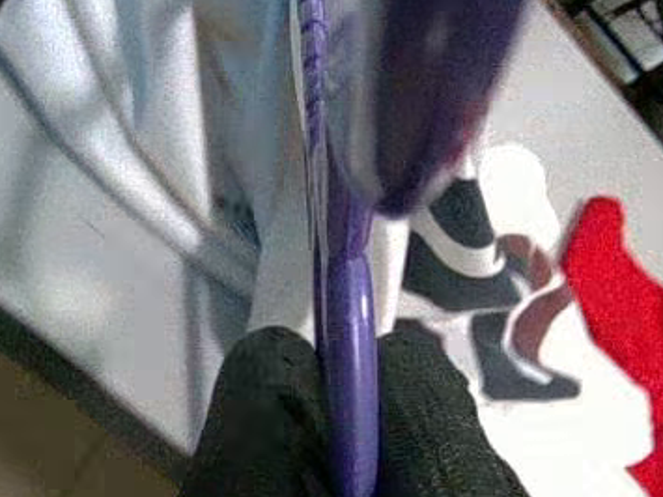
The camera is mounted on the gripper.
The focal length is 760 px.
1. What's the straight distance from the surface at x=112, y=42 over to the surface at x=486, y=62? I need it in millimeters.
Just about 147 mm.
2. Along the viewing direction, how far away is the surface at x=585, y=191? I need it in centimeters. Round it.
The depth is 47 cm.
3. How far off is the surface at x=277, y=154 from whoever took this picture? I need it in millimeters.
Roughly 189 mm from the viewpoint.
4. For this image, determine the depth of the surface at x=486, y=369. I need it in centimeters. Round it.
It's 25 cm away.
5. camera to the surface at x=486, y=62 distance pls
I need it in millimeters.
It's roughly 58 mm from the lens.
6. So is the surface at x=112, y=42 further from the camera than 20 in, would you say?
no
